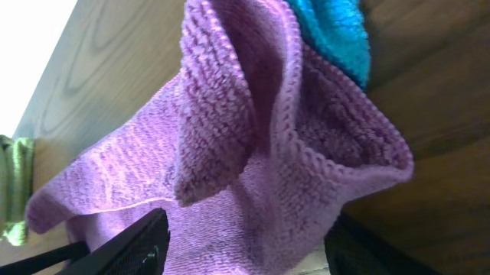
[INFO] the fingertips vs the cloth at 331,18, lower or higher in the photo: lower
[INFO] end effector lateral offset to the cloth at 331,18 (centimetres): 3 right
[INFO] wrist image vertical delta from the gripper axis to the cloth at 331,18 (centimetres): 7 up
